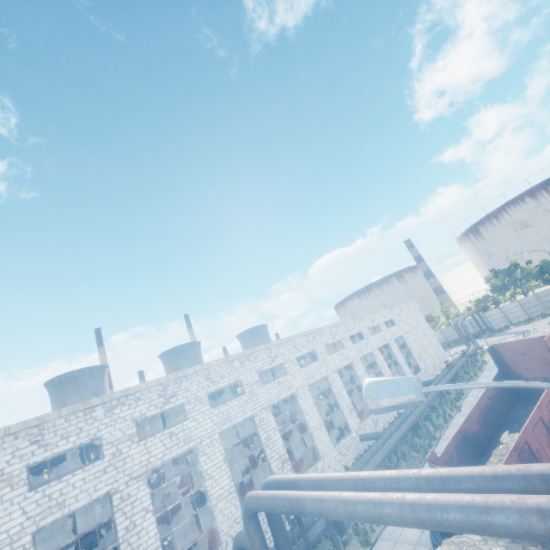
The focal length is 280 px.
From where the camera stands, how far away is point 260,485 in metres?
20.5

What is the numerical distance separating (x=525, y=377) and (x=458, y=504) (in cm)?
1144

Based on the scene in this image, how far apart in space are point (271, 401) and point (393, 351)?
20633mm

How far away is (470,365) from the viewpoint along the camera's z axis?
116 ft

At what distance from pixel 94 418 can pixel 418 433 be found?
2264 centimetres

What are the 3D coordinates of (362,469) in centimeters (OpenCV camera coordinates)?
(592, 1321, 1866)

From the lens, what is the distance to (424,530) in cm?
1255

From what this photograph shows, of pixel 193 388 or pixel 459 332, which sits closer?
pixel 193 388

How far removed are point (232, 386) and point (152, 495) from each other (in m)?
14.2

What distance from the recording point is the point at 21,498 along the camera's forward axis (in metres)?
11.7

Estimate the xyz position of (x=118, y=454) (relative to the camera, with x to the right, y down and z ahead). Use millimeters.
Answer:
(-8127, 9285, 14250)

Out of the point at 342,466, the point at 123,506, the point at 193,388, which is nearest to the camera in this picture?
the point at 123,506

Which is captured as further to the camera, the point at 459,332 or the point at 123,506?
the point at 459,332

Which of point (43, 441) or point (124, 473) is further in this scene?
point (124, 473)

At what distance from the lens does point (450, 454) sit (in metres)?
12.2

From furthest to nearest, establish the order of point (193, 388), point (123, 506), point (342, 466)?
point (342, 466) > point (193, 388) > point (123, 506)

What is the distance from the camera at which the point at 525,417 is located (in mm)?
12203

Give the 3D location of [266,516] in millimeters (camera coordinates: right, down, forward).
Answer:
(-313, 9245, 10547)

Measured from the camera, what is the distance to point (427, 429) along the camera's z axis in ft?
70.3

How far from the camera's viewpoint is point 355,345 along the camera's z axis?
3084 centimetres

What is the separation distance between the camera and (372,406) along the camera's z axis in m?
4.18

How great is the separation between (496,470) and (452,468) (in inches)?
35.5

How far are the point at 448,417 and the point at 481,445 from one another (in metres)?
13.1
